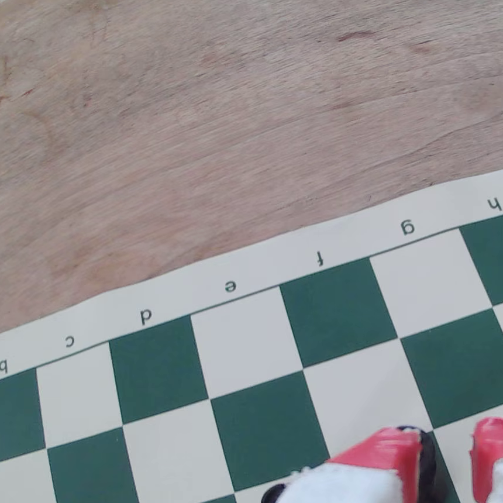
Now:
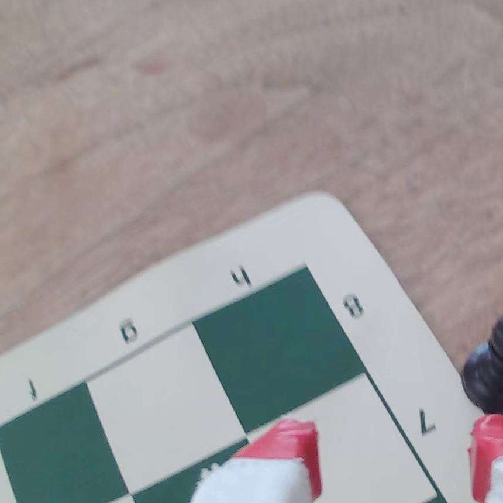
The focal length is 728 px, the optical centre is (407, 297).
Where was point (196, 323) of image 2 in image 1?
[461, 229]
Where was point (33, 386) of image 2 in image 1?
[320, 256]
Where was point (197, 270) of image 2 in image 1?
[462, 195]
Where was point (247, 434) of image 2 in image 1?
[493, 307]
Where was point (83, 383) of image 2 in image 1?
[366, 258]
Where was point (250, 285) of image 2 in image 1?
[501, 210]
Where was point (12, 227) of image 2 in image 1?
[301, 142]
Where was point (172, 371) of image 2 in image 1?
[440, 258]
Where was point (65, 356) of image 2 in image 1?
[352, 238]
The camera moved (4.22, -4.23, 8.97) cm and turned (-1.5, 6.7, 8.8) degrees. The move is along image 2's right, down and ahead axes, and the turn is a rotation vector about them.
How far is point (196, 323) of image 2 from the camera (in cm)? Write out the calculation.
Same point in image 1: (461, 229)
Lens distortion: too large to triangulate
Estimated depth ≈ 19.7 cm
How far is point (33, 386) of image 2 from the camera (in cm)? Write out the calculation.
Same point in image 1: (320, 256)
Lens distortion: too large to triangulate
Estimated depth ≈ 18.7 cm
